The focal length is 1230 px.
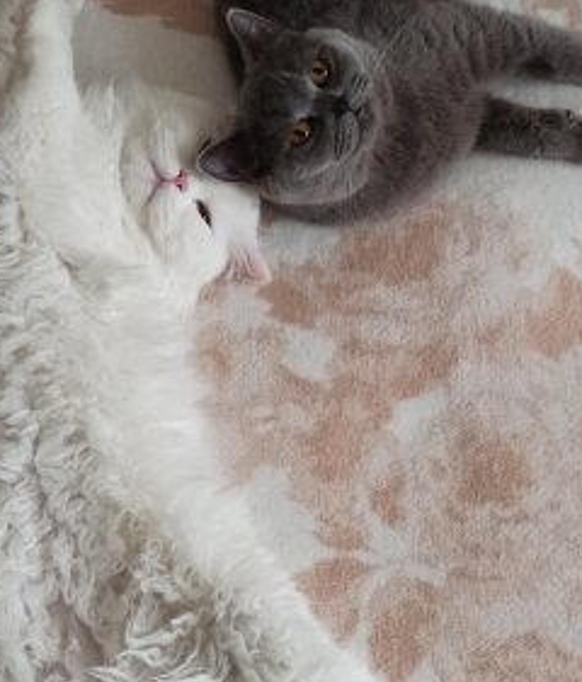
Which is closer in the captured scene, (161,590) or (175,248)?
(161,590)

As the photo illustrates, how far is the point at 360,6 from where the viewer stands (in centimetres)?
132

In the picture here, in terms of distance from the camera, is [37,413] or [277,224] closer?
[37,413]

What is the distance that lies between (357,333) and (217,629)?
1.08 feet

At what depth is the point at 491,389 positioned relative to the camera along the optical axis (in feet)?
3.73

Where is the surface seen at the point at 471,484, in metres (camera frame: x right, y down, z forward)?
(0.16, 0.13, 1.09)

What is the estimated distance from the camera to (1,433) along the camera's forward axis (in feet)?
3.47

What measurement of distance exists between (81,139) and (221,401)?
0.30 meters

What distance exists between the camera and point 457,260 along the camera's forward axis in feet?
3.95

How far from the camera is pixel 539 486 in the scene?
1.09 meters

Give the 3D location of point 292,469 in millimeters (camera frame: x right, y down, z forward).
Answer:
(1, 118, 1117)

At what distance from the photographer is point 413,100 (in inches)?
50.3

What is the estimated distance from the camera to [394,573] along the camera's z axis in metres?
1.06

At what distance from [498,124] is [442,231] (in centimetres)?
14

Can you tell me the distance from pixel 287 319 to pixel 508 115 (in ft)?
1.05

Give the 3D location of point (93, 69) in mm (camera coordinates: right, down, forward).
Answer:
(-206, -283, 1306)

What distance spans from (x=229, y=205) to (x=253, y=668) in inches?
19.1

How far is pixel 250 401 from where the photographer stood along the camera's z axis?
1.15 m

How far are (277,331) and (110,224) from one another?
202 mm

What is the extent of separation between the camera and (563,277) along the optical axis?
46.8 inches
